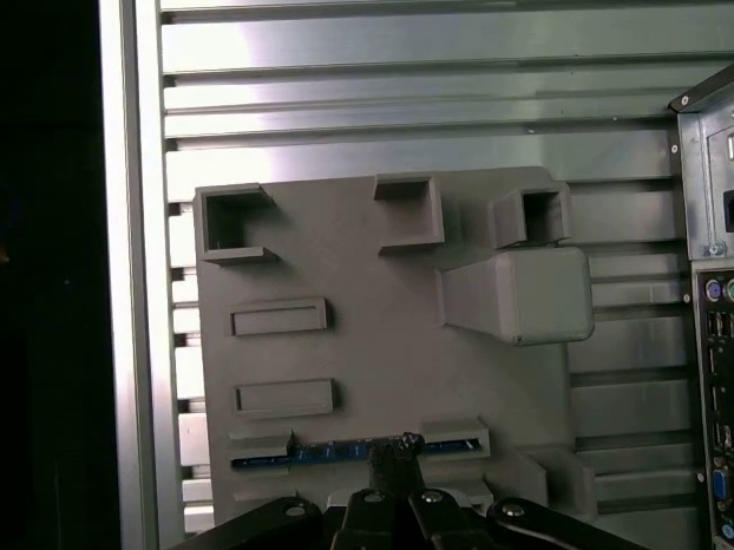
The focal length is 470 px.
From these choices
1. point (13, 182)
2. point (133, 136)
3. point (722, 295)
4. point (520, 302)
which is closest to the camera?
point (520, 302)

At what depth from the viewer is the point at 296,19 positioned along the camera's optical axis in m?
0.290

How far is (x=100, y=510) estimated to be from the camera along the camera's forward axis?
105.1cm

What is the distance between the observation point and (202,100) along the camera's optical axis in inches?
11.25

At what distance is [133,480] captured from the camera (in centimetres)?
27.3

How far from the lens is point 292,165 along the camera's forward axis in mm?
284

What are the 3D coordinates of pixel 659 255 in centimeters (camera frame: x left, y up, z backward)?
(-18.3, 1.2, -29.2)

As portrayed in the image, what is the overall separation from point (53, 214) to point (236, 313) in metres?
1.059

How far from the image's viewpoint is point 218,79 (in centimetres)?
28.7

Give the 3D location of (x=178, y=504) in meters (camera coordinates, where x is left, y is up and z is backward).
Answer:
(0.112, -0.137, -0.274)

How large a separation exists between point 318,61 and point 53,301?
106.6 centimetres

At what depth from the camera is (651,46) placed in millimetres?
296

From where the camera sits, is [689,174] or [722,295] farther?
[689,174]

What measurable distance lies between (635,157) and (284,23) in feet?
0.768

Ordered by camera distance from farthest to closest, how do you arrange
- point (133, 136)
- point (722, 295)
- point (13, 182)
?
point (13, 182), point (133, 136), point (722, 295)

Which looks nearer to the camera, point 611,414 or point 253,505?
point 253,505

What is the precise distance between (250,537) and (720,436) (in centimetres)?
28.5

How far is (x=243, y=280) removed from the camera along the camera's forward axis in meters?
0.275

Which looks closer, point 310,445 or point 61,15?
point 310,445

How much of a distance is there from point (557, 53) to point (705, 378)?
0.709 ft

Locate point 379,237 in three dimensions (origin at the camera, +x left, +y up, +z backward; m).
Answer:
(-0.007, 0.022, -0.277)

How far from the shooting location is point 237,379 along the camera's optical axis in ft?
0.891

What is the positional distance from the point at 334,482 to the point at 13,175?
3.920 ft
